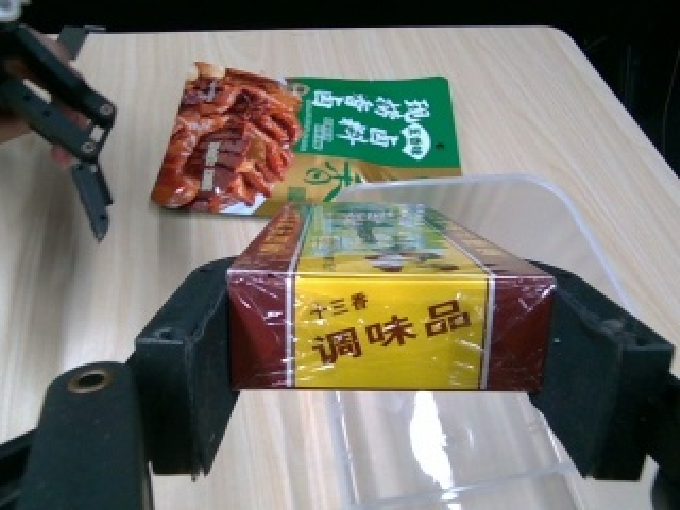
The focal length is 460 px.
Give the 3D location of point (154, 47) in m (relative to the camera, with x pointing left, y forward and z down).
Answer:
(0.171, 0.420, -0.191)

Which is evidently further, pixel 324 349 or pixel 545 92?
pixel 545 92

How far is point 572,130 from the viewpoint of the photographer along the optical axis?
429 mm

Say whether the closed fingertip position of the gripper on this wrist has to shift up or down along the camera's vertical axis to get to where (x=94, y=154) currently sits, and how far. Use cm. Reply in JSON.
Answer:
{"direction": "up", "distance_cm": 5.9}

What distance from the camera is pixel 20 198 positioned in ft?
1.04

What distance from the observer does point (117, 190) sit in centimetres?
33.2

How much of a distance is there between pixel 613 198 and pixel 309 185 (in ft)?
0.84

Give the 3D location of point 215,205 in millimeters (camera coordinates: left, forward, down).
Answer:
(88, 327, -36)

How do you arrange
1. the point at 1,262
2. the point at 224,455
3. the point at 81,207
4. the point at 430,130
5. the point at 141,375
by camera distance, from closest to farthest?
the point at 141,375
the point at 224,455
the point at 1,262
the point at 81,207
the point at 430,130

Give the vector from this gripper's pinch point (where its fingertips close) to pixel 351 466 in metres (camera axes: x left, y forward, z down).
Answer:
(0.001, 0.139, 0.109)

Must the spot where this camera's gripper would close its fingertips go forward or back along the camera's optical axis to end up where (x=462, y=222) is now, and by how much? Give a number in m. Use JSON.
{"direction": "forward", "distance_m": 0.163}

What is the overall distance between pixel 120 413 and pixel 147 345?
1.0 cm

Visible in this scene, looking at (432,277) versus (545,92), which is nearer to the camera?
(432,277)

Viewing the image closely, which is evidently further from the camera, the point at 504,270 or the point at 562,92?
the point at 562,92

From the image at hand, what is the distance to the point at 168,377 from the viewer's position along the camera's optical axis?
65mm

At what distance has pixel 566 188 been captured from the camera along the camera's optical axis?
1.271ft

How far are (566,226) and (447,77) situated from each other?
0.25 metres

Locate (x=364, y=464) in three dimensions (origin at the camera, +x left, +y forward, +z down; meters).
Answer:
(-0.013, 0.252, 0.114)

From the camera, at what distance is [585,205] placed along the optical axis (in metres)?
0.38

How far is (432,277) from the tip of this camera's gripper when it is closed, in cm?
3.3

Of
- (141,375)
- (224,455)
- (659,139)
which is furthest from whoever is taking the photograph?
(659,139)

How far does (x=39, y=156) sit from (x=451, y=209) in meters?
0.30

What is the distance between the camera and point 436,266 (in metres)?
0.09

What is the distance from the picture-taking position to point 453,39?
19.10 inches

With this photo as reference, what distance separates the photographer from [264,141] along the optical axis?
0.36 metres

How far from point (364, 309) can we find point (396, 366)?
0.041ft
